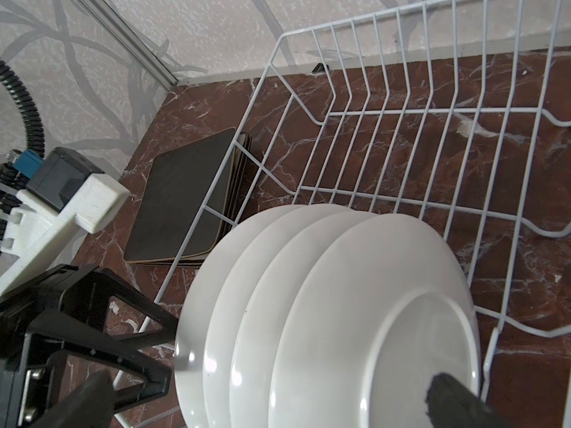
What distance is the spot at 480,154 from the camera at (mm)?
350
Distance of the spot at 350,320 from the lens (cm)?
16.6
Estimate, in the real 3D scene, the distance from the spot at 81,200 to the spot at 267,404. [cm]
14.8
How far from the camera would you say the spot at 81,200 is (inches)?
7.0
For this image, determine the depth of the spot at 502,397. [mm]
263
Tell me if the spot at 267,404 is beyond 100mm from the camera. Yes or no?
yes
